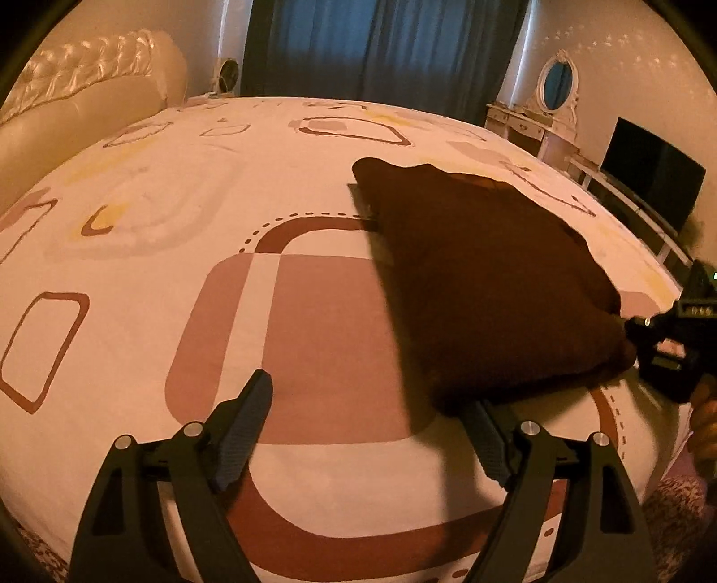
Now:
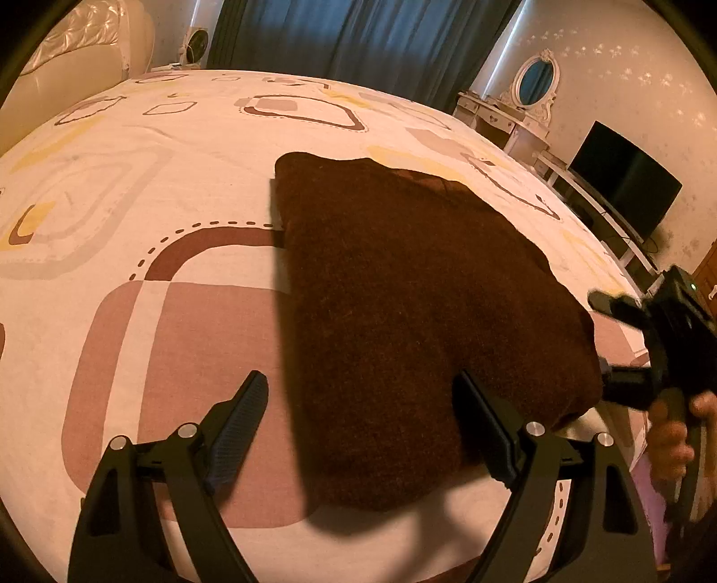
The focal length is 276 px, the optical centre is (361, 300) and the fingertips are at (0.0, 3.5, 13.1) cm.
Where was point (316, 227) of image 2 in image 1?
[402, 213]
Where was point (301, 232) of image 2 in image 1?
[391, 216]
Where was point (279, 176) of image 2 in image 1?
[360, 175]
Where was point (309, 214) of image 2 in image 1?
[394, 203]
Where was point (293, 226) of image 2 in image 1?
[384, 212]
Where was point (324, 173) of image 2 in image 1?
[397, 175]
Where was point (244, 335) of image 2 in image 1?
[357, 289]
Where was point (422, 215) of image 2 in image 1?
[481, 207]
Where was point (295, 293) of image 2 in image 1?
[394, 260]
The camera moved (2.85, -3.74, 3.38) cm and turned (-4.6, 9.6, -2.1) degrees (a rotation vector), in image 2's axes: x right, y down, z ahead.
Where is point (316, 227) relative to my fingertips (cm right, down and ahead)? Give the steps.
Same point in image 1: (402, 213)
Lens distortion: too large to triangulate
Depth by eye ≈ 14.5 cm
Right of the camera ≈ -2.5 cm
Down from the camera ≈ -4.0 cm
Offset = (right, down, depth) − fingertips = (-2.5, -4.0, 14.5) − (0.0, 3.5, 13.1) = (-2.5, -7.5, 1.4) cm
If I closed now, would that point be between the fingertips? no
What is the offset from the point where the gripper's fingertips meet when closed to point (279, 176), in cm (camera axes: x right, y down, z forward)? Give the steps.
Same point in image 1: (360, 175)
Lens distortion: too large to triangulate
Depth by eye ≈ 20.6 cm
Right of the camera ≈ -6.9 cm
Down from the camera ≈ -10.4 cm
Offset = (right, down, depth) − fingertips = (-6.9, -10.4, 20.6) − (0.0, 3.5, 13.1) = (-6.9, -13.9, 7.5) cm
If I closed now, would that point be between the fingertips? no
